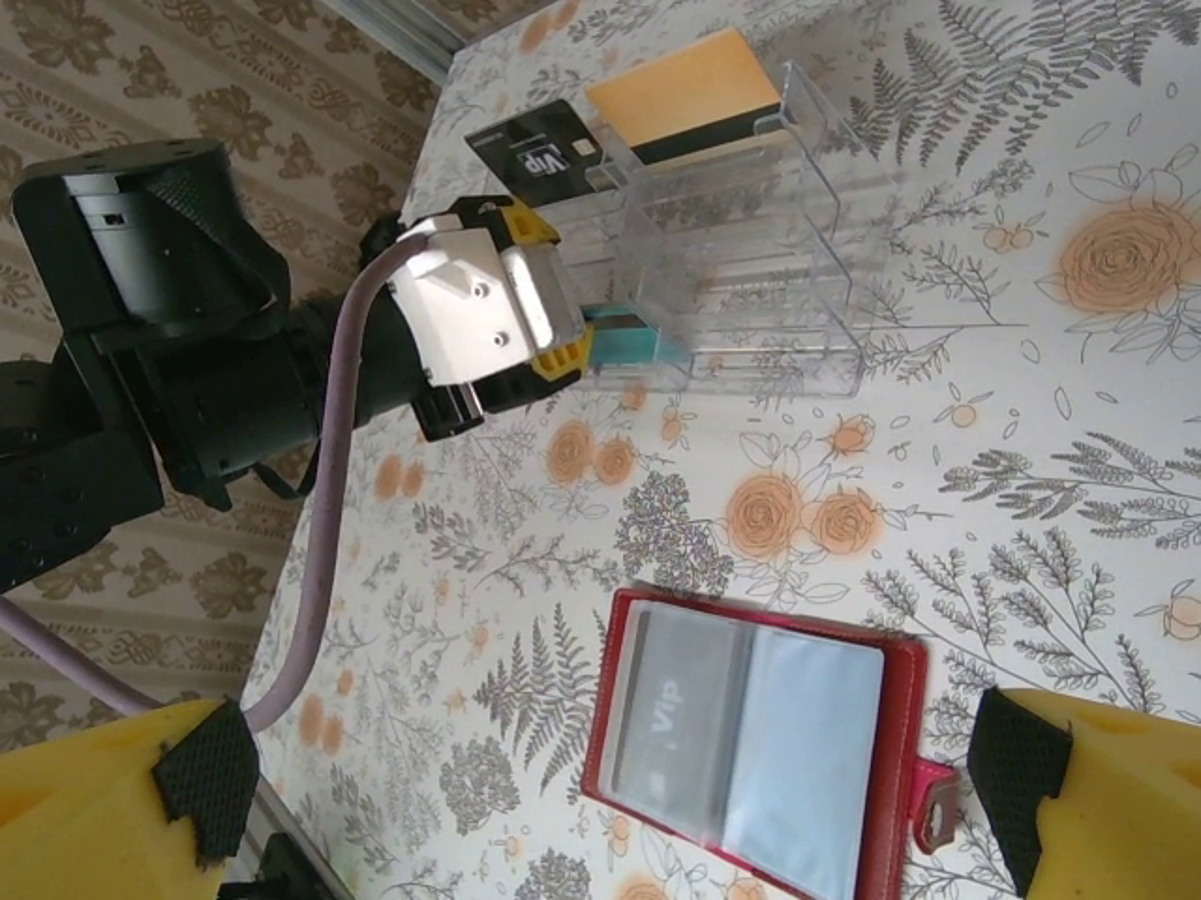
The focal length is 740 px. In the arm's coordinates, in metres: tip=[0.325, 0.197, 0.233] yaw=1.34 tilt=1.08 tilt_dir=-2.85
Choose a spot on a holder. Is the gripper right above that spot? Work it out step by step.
Holder: pixel (760, 758)
Spot straight below the gripper: (1067, 757)
Gap right in the picture ≈ -0.110 m
Gap up in the picture ≈ 0.004 m
Picture right, in the arm's axes = (cos(yaw), sin(yaw)) = (cos(1.34), sin(1.34)) = (0.229, 0.973)
Picture up, in the arm's axes = (-sin(yaw), cos(yaw)) = (-0.973, 0.229)
Move = gap right · picture right + gap up · picture up = -0.110 · (0.229, 0.973) + 0.004 · (-0.973, 0.229) = (-0.029, -0.106) m
Goal = tip + move = (0.325, 0.197) + (-0.029, -0.106) = (0.296, 0.091) m
Length of the move = √((-0.029)² + (-0.106)²) = 0.110 m
Lined up (within 0.02 m)? 0.110 ≥ 0.02, so no
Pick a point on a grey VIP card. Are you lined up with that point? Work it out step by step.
Grey VIP card: pixel (676, 724)
Spot straight below the gripper: (1067, 757)
Gap right in the picture ≈ -0.152 m
Gap up in the picture ≈ 0.020 m
Picture right, in the arm's axes = (cos(yaw), sin(yaw)) = (cos(1.34), sin(1.34)) = (0.229, 0.973)
Picture up, in the arm's axes = (-sin(yaw), cos(yaw)) = (-0.973, 0.229)
Move = gap right · picture right + gap up · picture up = -0.152 · (0.229, 0.973) + 0.020 · (-0.973, 0.229) = (-0.054, -0.143) m
Goal = tip + move = (0.325, 0.197) + (-0.054, -0.143) = (0.271, 0.054) m
Length of the move = √((-0.054)² + (-0.143)²) = 0.153 m
Lined up (within 0.02 m)? 0.153 ≥ 0.02, so no
